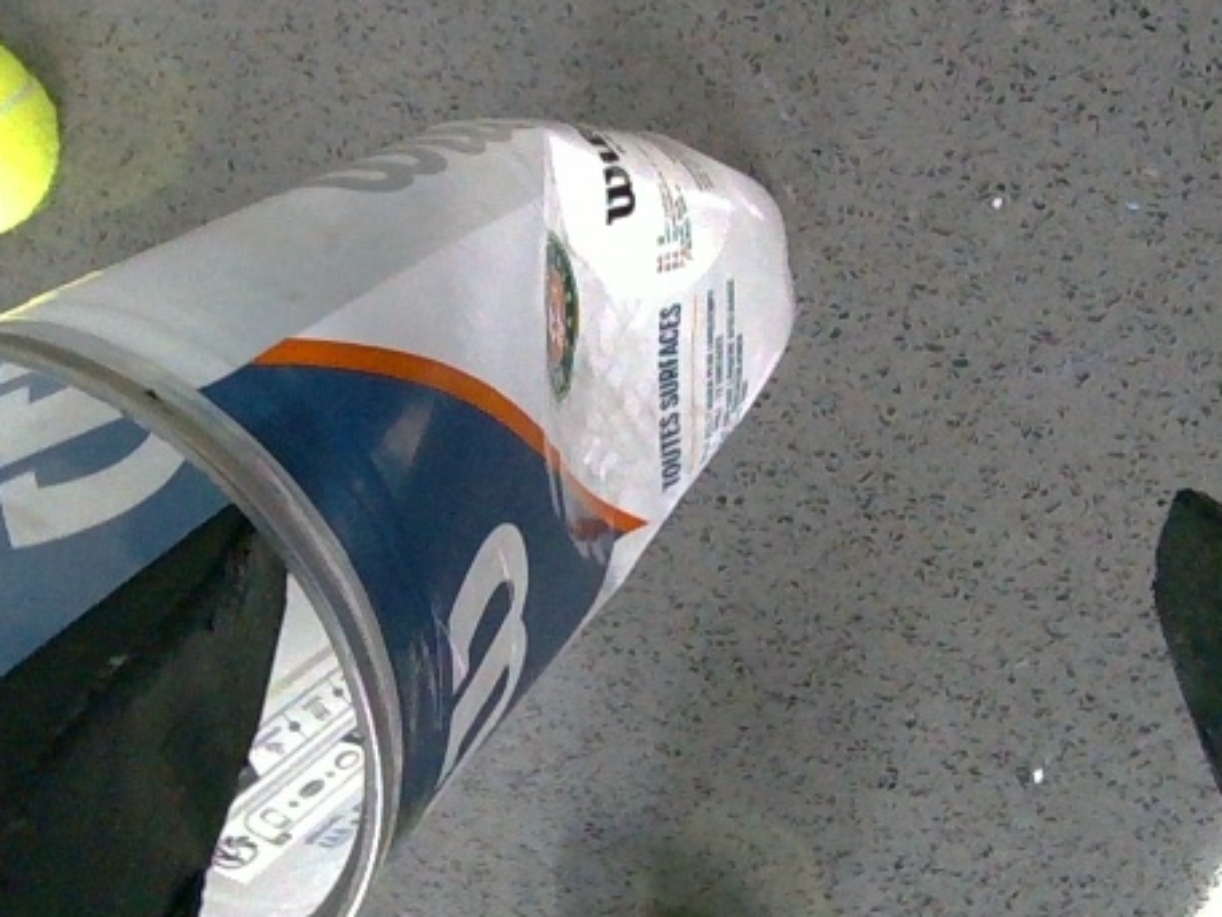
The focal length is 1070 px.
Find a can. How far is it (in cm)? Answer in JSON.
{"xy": [462, 357], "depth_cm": 12.4}
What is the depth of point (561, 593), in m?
0.138
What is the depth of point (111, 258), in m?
0.367
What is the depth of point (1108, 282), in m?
0.268
